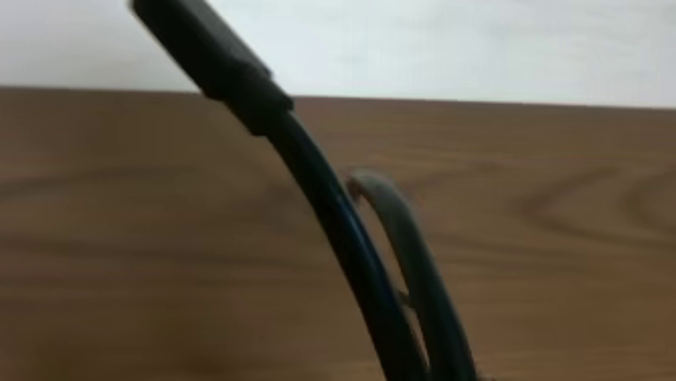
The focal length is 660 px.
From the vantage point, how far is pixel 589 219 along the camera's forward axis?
1.636ft

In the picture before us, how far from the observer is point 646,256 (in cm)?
48.6

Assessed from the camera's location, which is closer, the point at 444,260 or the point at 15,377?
the point at 15,377

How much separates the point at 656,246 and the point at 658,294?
0.142ft

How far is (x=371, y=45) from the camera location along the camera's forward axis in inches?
18.94

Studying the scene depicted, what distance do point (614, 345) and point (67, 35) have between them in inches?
16.58

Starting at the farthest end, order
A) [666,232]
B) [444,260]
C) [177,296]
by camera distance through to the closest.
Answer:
1. [666,232]
2. [444,260]
3. [177,296]

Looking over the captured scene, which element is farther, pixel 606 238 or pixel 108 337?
pixel 606 238

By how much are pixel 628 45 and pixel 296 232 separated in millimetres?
300

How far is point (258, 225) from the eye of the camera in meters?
0.460

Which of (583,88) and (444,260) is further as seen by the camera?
(583,88)

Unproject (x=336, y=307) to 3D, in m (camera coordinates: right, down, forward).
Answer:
(0.001, 0.075, 0.436)

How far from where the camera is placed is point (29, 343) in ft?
1.322

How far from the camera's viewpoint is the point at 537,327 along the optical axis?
0.443 meters

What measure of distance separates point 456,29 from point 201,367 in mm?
283

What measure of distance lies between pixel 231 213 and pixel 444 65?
0.194 m

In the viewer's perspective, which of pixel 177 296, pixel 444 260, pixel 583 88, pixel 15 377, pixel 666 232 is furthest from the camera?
pixel 583 88

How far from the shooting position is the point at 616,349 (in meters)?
0.441

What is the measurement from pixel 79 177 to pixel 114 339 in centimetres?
11.5

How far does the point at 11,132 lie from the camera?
47.4cm

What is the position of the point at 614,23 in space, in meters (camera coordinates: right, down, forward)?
(0.212, -0.129, 0.476)

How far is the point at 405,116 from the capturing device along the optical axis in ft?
1.728

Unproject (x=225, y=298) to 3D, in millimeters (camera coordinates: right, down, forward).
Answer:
(-67, 67, 430)
